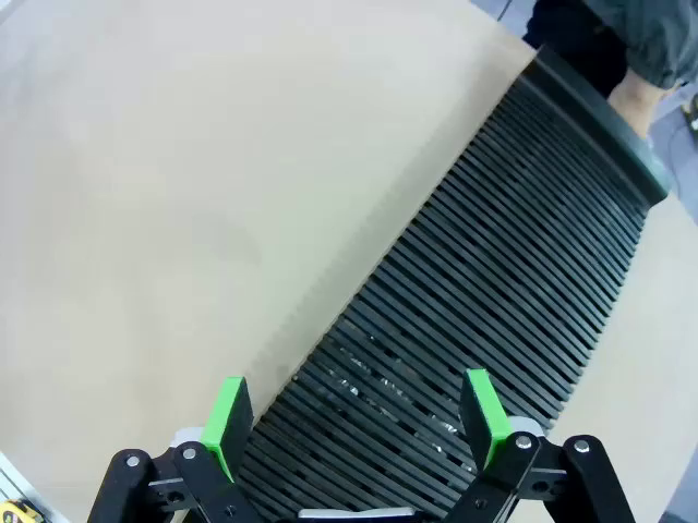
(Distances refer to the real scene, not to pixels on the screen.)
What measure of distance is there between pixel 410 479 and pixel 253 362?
0.123 meters

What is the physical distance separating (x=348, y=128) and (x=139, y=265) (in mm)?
175

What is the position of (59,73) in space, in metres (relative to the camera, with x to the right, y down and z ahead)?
(-0.257, -0.175, 0.248)

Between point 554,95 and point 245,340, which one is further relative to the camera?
point 554,95

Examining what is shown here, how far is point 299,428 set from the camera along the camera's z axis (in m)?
0.217

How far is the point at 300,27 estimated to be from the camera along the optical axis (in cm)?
28.4

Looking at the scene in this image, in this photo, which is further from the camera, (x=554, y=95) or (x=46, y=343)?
(x=554, y=95)

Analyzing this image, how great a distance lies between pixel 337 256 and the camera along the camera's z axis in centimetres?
25.6

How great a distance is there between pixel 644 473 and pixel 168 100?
517mm

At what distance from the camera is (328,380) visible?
0.736 ft

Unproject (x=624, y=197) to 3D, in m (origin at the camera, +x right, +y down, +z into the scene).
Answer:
(0.237, -0.064, 0.278)

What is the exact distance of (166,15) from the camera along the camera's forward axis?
270 mm

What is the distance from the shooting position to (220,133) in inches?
10.20

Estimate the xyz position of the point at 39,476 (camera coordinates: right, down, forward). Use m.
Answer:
(-0.232, 0.154, 0.198)

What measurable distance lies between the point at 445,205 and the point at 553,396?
15.4 centimetres

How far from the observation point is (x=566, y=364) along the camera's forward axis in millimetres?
246

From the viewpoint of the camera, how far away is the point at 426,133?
282 millimetres

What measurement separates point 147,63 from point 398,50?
209 millimetres

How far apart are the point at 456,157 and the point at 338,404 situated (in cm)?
19.5

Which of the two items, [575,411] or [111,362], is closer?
[111,362]

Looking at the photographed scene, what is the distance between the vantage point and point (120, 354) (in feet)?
0.738
